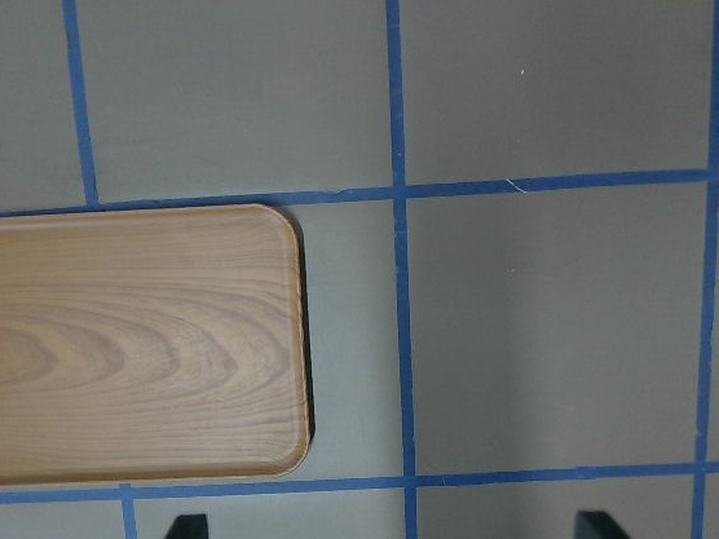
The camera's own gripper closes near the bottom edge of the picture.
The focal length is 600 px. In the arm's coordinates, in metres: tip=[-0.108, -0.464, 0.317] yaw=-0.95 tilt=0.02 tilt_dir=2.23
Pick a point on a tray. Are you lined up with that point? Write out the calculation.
Tray: at (120, 345)
Spot straight below the gripper: (365, 336)
Error right in the picture ≈ -0.201 m
Error up in the picture ≈ -0.005 m
Picture right, in the arm's axes = (cos(yaw), sin(yaw)) = (cos(-0.95), sin(-0.95)) = (0.582, -0.813)
Picture up, in the arm's axes = (-sin(yaw), cos(yaw)) = (0.813, 0.582)
Move = error right × picture right + error up × picture up = -0.201 × (0.582, -0.813) + (-0.005) × (0.813, 0.582) = (-0.121, 0.161) m
Goal = tip + move = (-0.108, -0.464) + (-0.121, 0.161) = (-0.229, -0.303) m
Length of the move = √((-0.121)² + 0.161²) = 0.201 m
Lined up (within 0.02 m)? 0.201 ≥ 0.02, so no
